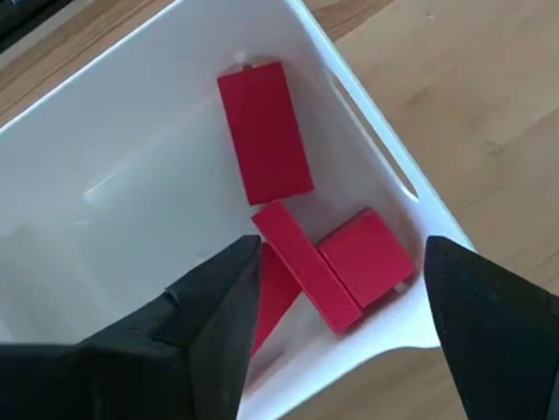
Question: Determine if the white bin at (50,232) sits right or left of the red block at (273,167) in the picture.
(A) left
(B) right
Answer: A

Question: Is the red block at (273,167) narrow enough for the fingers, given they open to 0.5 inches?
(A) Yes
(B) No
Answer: B

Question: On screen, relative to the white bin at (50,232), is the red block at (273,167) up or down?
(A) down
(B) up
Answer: B

